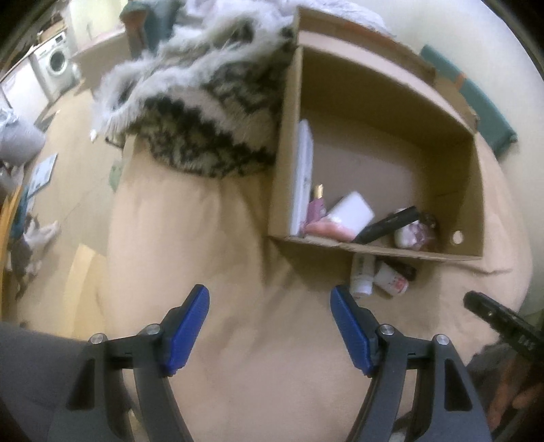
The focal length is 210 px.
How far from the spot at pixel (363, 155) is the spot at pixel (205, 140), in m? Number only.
0.203
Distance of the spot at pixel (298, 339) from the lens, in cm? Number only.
18.6
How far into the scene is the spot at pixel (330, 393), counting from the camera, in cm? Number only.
16.6
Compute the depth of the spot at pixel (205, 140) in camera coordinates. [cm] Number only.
21.6
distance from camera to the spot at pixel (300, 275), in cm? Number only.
20.9
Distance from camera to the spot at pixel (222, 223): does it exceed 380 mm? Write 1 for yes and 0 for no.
0
